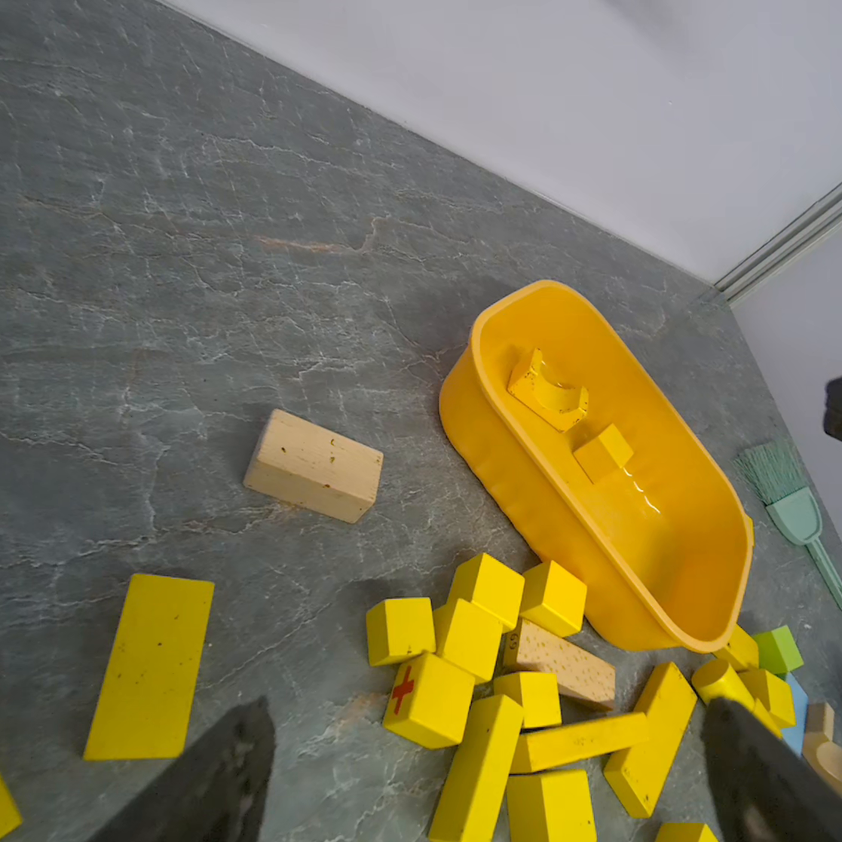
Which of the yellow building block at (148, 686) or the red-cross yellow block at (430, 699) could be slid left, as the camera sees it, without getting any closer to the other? the yellow building block
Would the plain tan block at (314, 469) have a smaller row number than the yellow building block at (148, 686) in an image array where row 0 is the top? yes
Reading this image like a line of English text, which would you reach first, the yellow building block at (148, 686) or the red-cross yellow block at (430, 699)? the yellow building block
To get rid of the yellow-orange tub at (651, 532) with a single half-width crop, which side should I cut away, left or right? right
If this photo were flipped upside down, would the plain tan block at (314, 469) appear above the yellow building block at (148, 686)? no
